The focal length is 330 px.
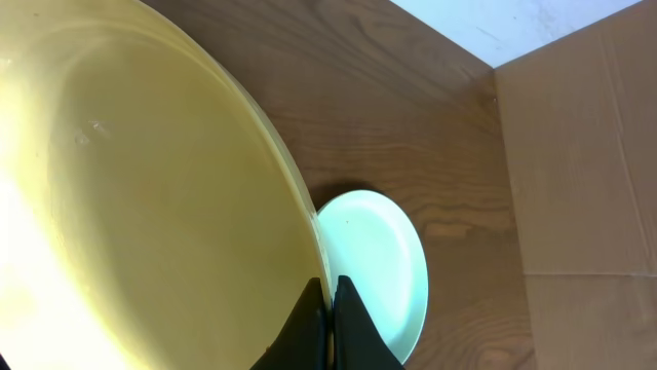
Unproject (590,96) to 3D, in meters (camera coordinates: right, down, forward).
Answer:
(0.439, -0.145, 0.546)

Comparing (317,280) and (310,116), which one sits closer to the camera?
(317,280)

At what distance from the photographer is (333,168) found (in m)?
0.371

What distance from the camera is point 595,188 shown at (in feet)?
1.713

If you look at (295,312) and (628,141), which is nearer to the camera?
(295,312)

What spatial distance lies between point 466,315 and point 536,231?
230 mm

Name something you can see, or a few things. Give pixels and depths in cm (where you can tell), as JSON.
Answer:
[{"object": "yellow plate", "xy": [134, 207]}, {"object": "mint plate", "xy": [375, 258], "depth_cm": 37.4}, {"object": "tabletop", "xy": [411, 123], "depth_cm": 47.9}]

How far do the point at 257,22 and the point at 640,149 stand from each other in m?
0.567

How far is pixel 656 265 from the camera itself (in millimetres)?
459

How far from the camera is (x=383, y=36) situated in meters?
0.479

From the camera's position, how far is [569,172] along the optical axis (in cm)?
55.4

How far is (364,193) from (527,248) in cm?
40.4

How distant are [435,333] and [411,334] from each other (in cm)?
6.4

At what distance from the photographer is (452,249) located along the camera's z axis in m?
0.477

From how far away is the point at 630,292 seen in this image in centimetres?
47.5

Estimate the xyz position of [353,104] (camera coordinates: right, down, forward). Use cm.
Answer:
(3.5, -9.8, 41.3)

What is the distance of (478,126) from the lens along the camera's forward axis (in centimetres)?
60.6
